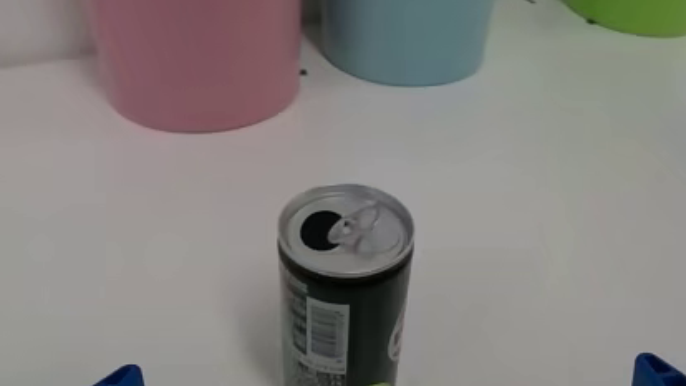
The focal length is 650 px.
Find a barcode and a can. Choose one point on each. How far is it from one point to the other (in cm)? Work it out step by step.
Barcode: at (327, 330), depth: about 24.8 cm
Can: at (343, 267), depth: about 23.3 cm
Difference across the image: about 2.7 cm
Depth difference = 24.8 - 23.3 = 1.5 cm
Total distance = sqrt(difference across the image^2 + depth difference^2) = sqrt(2.7^2 + 1.5^2) = 3.1 cm
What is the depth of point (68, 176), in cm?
42.7
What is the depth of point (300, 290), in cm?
24.1
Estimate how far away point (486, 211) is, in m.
0.42
